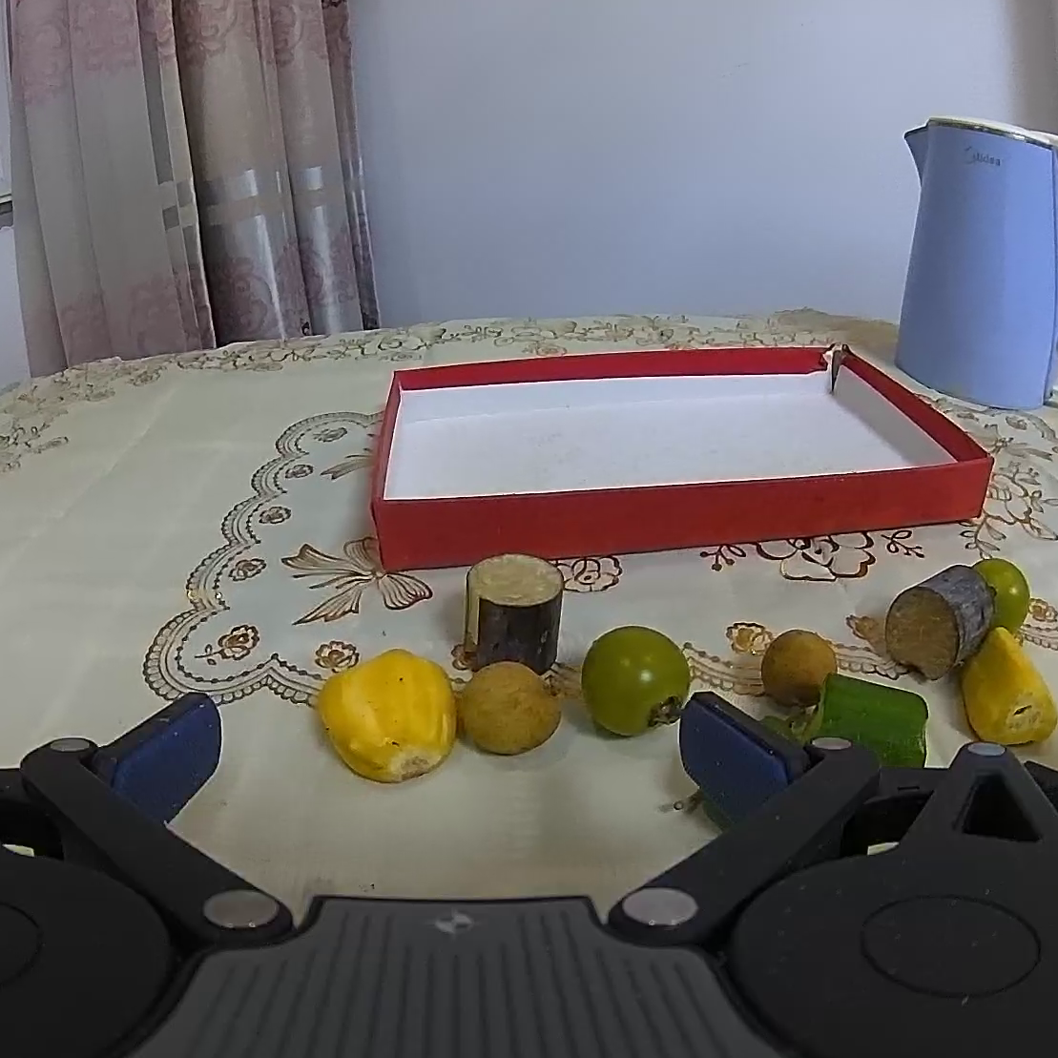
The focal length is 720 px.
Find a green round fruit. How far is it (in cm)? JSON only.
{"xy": [635, 674], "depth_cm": 21.2}
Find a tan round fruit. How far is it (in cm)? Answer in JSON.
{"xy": [508, 709], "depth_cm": 21.2}
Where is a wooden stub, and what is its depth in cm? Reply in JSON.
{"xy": [937, 623], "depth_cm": 21.2}
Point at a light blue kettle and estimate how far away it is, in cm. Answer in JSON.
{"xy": [985, 325], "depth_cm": 43.4}
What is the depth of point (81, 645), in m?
0.283
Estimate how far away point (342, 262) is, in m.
1.150
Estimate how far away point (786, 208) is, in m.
1.011
